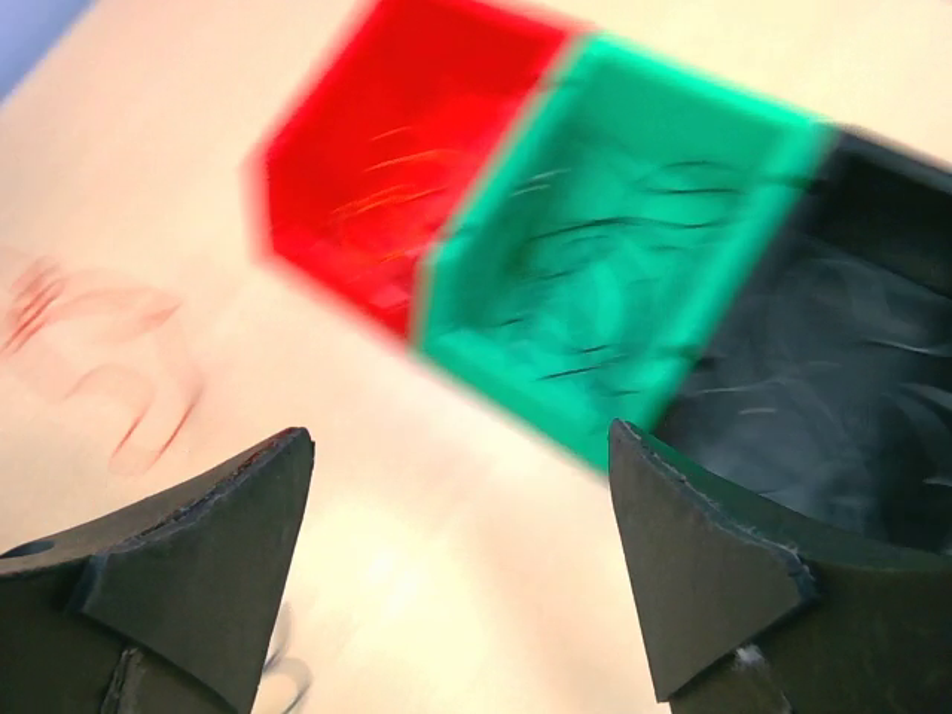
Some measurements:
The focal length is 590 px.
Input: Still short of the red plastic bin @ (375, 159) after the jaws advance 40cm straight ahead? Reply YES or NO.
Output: NO
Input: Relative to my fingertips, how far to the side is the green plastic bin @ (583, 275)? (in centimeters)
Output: 6.5cm to the right
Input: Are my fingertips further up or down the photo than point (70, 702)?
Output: up
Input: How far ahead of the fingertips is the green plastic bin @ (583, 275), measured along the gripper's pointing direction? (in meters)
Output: 0.168m
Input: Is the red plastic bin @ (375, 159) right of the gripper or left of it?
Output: left
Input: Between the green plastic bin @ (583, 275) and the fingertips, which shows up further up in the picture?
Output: the green plastic bin @ (583, 275)
